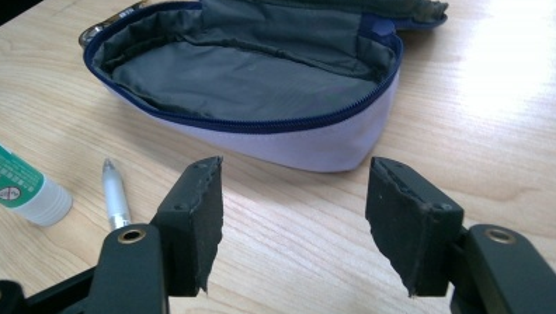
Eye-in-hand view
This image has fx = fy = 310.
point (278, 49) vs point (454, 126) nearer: point (454, 126)
